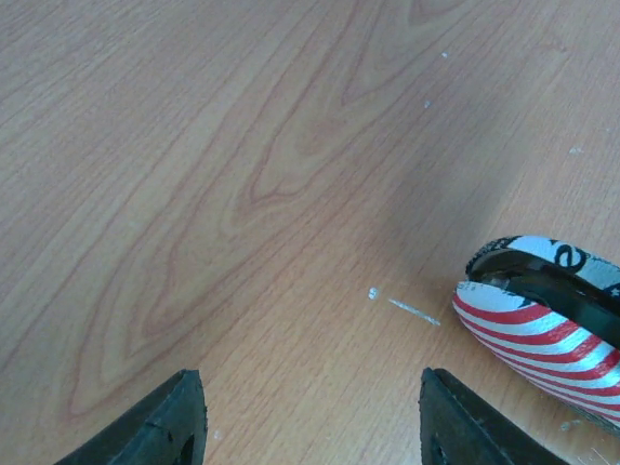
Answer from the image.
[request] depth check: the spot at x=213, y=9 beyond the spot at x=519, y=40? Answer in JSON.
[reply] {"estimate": false}
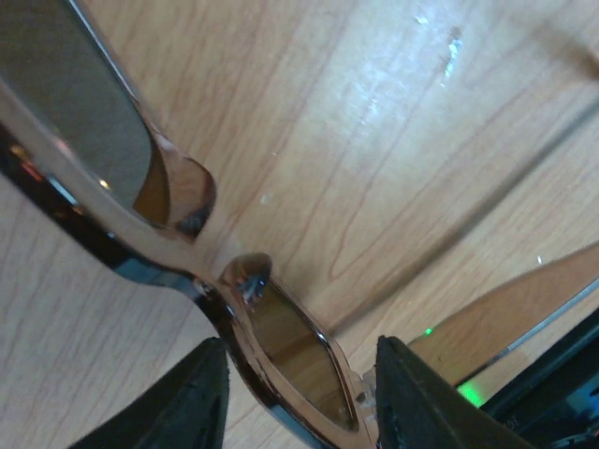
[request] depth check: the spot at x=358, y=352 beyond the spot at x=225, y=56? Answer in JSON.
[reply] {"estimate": true}
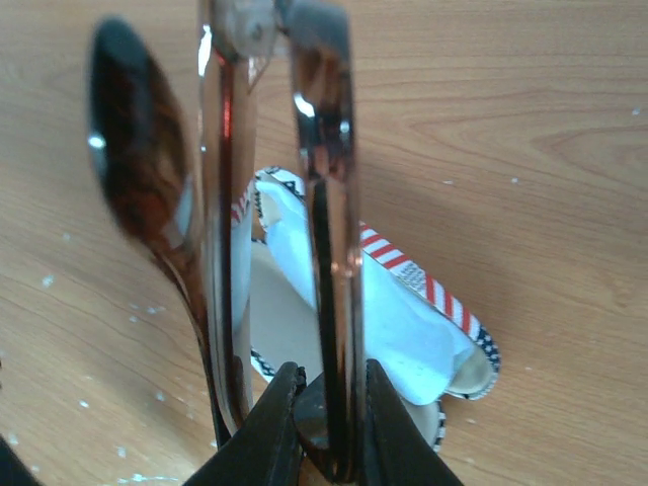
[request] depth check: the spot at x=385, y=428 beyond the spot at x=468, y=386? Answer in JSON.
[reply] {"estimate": false}
